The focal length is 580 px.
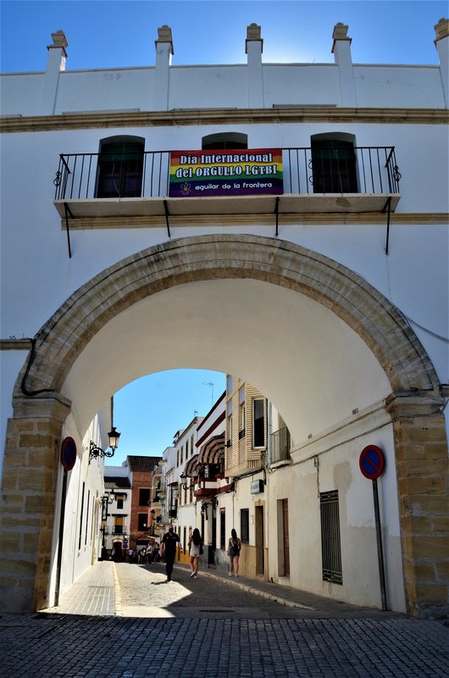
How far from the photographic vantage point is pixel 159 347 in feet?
39.7

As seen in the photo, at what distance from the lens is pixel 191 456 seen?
34.3 m

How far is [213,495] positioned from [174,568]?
3.39 metres

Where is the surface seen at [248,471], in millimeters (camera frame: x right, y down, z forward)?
(782, 4295, 18703)

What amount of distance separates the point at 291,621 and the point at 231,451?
47.7 ft

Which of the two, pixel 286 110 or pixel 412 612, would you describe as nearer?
pixel 412 612

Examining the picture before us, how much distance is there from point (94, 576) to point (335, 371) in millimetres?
8739

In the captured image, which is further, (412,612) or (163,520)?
(163,520)

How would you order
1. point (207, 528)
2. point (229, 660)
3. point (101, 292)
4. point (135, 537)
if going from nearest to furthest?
point (229, 660) → point (101, 292) → point (207, 528) → point (135, 537)

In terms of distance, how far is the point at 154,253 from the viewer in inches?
348

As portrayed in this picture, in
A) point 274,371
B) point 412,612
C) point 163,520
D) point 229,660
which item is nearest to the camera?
point 229,660

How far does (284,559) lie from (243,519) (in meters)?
5.15

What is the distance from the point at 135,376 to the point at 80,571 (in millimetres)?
4975

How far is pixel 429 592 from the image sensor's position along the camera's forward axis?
712 centimetres

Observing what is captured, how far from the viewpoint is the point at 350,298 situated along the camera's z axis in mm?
8555

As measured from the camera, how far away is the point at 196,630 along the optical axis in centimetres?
626

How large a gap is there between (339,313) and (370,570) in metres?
3.90

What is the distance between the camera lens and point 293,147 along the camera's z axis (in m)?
9.25

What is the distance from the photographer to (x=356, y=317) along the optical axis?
27.8 feet

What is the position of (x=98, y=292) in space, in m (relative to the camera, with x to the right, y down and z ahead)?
(-1.88, -0.69, 8.62)

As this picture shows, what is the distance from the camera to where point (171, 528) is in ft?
53.1

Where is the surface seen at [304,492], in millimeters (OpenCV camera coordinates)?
(1760, 3381, 12695)

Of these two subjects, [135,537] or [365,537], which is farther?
[135,537]
